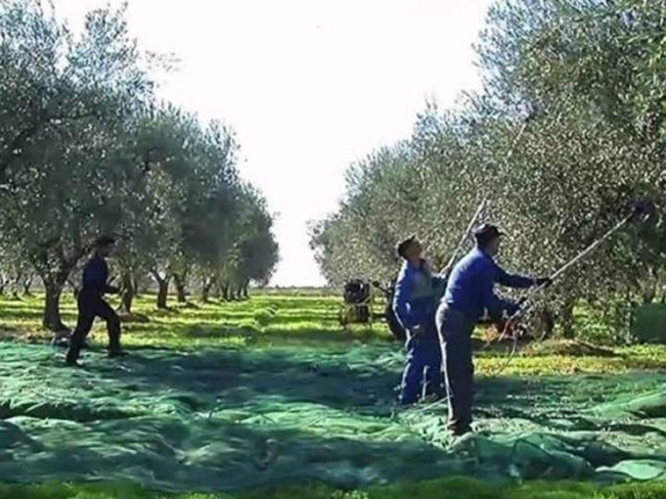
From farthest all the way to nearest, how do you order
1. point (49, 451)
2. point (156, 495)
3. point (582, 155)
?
point (582, 155) → point (49, 451) → point (156, 495)

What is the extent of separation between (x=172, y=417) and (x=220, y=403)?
9.33 feet

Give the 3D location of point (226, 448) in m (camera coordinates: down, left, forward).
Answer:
(1.86, 1.00, 11.41)

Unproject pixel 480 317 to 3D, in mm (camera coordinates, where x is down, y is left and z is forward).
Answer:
(683, -1479, 12274)

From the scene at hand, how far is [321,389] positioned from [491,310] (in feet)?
20.3

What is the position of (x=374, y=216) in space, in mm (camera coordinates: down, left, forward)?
(-1294, -1631, 47500)

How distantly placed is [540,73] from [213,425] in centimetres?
767

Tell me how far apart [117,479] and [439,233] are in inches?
783

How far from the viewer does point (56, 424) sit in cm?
1275

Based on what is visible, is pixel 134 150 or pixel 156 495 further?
pixel 134 150

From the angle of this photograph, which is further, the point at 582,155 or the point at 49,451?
the point at 582,155

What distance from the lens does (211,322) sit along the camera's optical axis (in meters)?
45.4

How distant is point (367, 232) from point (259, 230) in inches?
936

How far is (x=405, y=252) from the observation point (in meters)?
15.1

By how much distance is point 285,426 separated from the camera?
1283 cm

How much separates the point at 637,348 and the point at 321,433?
19.6 meters

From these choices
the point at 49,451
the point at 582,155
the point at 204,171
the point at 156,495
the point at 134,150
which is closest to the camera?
the point at 156,495

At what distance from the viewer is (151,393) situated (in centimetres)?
1662

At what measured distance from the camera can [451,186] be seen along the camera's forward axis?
27592 millimetres

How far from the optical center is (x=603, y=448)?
37.2 feet

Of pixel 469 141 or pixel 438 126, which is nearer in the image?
pixel 469 141

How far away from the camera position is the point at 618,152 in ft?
52.8

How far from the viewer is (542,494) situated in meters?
9.32
